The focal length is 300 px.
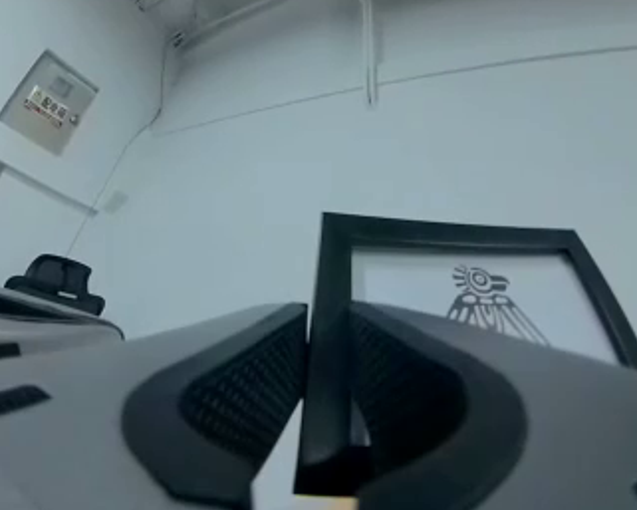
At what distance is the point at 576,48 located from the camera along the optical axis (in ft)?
1.930

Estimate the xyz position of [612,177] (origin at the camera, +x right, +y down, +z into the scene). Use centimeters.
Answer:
(73.1, -13.7, 54.5)

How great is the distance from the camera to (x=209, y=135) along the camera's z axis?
1.307m

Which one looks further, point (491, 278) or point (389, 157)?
point (389, 157)

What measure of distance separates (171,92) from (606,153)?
2.159 meters

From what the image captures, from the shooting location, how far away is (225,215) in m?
1.140

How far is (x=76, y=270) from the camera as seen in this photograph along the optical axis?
109.0 cm

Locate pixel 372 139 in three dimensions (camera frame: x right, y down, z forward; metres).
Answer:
(0.173, -0.362, 0.896)

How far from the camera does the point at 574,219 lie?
0.591 metres

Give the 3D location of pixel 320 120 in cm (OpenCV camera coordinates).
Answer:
(0.5, -48.6, 101.2)

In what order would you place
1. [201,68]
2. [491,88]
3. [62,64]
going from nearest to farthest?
[491,88] < [62,64] < [201,68]

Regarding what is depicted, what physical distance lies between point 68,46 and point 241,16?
1024 millimetres

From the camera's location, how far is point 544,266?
0.438 feet

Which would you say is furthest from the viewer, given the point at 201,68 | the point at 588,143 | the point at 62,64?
the point at 201,68

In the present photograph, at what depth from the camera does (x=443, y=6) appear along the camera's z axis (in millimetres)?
836

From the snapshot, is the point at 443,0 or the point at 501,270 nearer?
the point at 501,270

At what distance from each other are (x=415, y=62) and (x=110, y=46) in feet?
5.724

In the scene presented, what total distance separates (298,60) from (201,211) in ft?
2.600

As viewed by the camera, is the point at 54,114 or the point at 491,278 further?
the point at 54,114

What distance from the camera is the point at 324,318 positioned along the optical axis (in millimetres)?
120

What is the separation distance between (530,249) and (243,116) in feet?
4.334

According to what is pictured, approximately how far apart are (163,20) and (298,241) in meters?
1.817

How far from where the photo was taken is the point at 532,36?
2.170ft
